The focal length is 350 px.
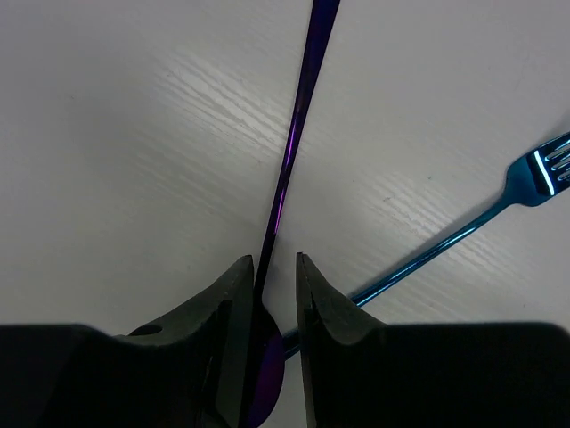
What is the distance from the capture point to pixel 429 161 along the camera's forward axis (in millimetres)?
159

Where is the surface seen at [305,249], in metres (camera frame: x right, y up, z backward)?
(0.009, -0.015, -0.163)

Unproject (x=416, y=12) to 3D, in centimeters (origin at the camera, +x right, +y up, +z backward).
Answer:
(5.6, 8.9, -15.2)

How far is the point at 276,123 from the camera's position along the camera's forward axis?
0.156 meters

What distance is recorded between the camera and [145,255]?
162 mm

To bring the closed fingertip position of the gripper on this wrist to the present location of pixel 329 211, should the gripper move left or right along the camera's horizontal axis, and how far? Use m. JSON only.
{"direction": "right", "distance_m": 0.024}

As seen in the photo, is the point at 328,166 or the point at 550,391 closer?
the point at 550,391

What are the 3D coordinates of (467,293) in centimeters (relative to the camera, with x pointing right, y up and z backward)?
(8.6, -3.7, -16.7)

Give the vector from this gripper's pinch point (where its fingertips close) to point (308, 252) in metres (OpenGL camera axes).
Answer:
(0.015, 0.003, -0.014)

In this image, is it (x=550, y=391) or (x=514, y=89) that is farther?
(x=514, y=89)

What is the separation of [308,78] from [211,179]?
6.2cm

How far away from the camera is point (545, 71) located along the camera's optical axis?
155 millimetres

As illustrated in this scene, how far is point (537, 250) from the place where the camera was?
165mm

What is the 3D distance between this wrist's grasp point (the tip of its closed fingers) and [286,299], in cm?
2.5

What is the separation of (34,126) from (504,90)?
0.691 feet

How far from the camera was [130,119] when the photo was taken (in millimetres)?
155

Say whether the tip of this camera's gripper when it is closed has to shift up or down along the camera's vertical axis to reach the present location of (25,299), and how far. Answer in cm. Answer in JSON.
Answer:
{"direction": "down", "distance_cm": 2.0}

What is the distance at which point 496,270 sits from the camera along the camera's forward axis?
0.166 metres

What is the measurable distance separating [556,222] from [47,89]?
239 millimetres

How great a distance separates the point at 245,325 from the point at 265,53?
11.3 cm

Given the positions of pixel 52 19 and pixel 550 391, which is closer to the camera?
pixel 550 391

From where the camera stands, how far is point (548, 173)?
0.157 metres

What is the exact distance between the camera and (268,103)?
155mm

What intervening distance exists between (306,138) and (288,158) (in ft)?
0.040
